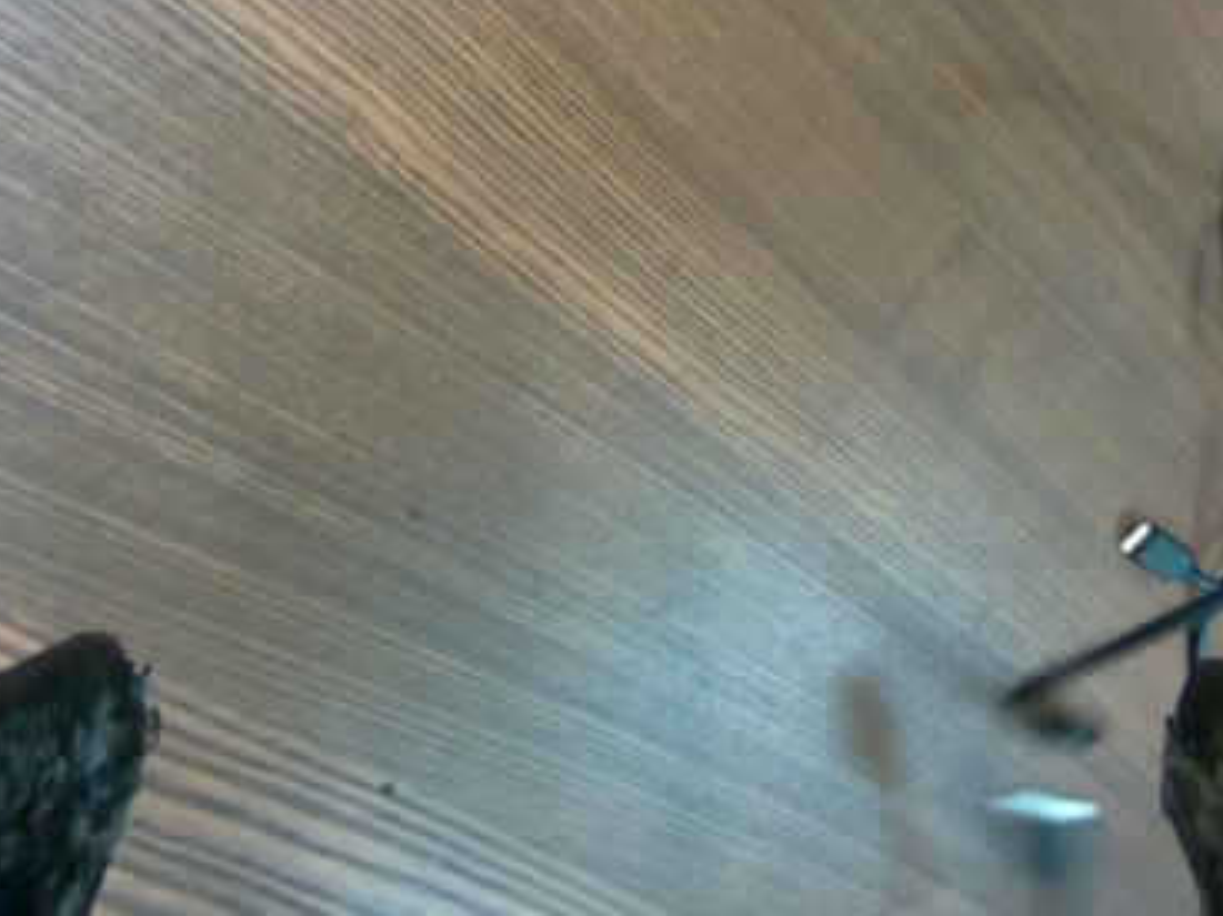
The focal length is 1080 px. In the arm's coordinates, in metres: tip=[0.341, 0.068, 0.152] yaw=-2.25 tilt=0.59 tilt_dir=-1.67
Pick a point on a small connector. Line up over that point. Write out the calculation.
Small connector: at (1151, 547)
Going straight down, the gripper lands at: (296, 369)
Error right in the image ≈ 0.310 m
Error up in the image ≈ -0.096 m
Image right, in the arm's axes = (cos(yaw), sin(yaw)) = (cos(-2.25), sin(-2.25)) = (-0.628, -0.778)
Image up, in the arm's axes = (-sin(yaw), cos(yaw)) = (0.778, -0.628)
Move = error right × image right + error up × image up = 0.310 × (-0.628, -0.778) + (-0.096) × (0.778, -0.628) = (-0.269, -0.181) m
Goal = tip + move = (0.341, 0.068) + (-0.269, -0.181) = (0.072, -0.113) m
Length of the move = √((-0.269)² + (-0.181)²) = 0.324 m
Lined up before the move (within 0.02 m)? 0.324 ≥ 0.02, so no
